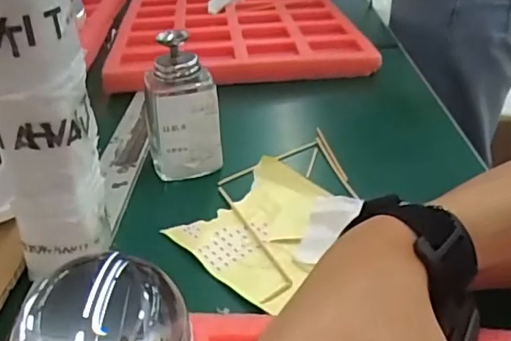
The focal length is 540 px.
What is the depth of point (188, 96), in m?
0.42
